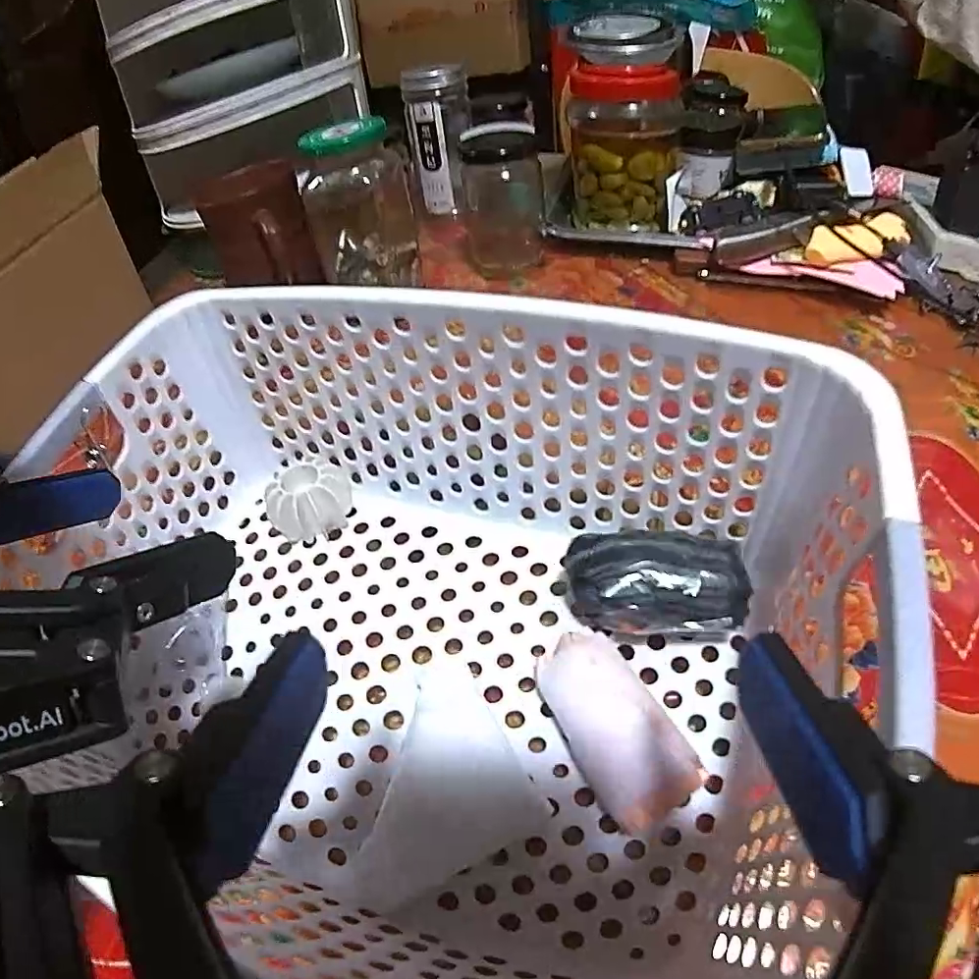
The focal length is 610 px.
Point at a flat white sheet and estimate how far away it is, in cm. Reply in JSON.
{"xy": [452, 784], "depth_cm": 20.4}
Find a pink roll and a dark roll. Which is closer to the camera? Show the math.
Pink roll: at (624, 734), depth ≈ 19.1 cm
Dark roll: at (658, 582), depth ≈ 21.9 cm
Compare the depths: 19.1 < 21.9
Answer: pink roll
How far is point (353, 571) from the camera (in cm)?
27.5
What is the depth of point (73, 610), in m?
0.10
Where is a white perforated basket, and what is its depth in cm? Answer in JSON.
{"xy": [540, 312], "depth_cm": 20.8}
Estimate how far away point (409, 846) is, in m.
0.19
